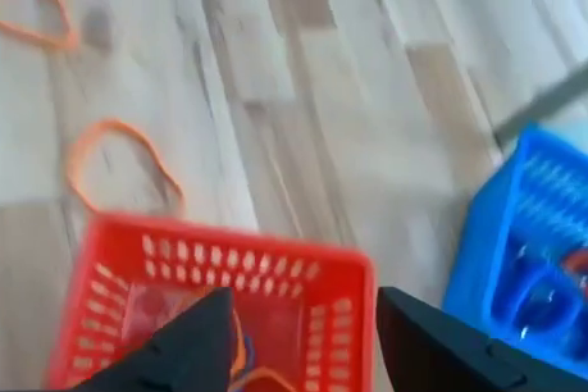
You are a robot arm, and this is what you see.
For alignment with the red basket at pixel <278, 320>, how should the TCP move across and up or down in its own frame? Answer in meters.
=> left: 0.008m / down: 0.060m
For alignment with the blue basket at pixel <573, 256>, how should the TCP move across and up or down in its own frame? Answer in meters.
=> right: 0.170m / down: 0.047m
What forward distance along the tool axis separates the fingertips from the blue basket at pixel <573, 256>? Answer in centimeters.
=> 13.2cm
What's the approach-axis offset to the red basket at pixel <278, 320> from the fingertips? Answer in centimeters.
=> 8.3cm
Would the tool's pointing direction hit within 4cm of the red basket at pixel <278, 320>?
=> no
